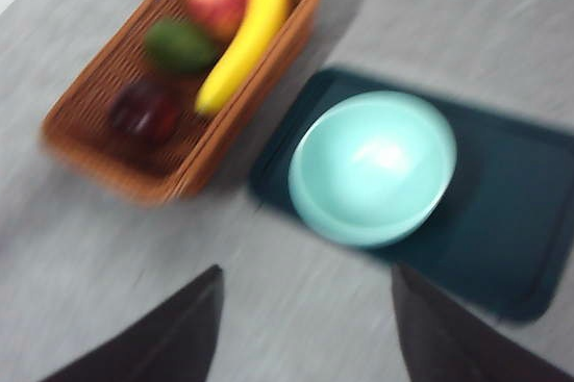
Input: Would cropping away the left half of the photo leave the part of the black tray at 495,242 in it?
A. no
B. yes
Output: B. yes
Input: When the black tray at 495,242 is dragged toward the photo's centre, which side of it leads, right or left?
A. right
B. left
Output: B. left
